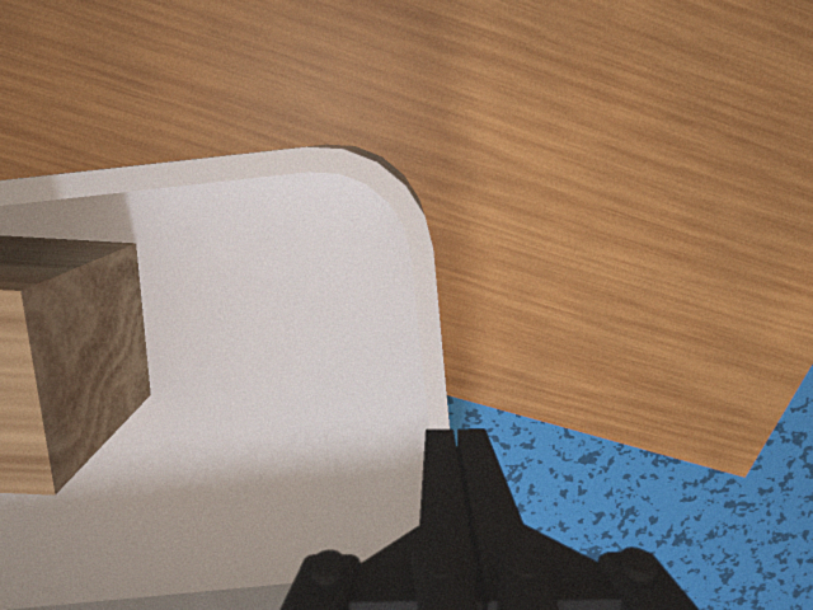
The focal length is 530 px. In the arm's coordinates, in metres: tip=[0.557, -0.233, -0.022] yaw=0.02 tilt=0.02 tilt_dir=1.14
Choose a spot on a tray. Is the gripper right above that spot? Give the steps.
Tray: pixel (241, 380)
Where the gripper would land: (444, 390)
Error right in the picture: about -0.060 m
Error up in the picture: about -0.011 m
Picture right, in the arm's axes = (cos(yaw), sin(yaw)) = (cos(0.02), sin(0.02)) = (1.000, 0.020)
Picture up, in the arm's axes = (-sin(yaw), cos(yaw)) = (-0.020, 1.000)
Move = error right * picture right + error up * picture up = -0.060 * (1.000, 0.020) + (-0.011) * (-0.020, 1.000) = (-0.060, -0.012) m
New position = tip + move = (0.557, -0.233) + (-0.060, -0.012) = (0.497, -0.245) m
Length of the move = sqrt((-0.060)^2 + (-0.012)^2) = 0.061 m
Lined up (within 0.02 m)? 0.061 >= 0.02, so no
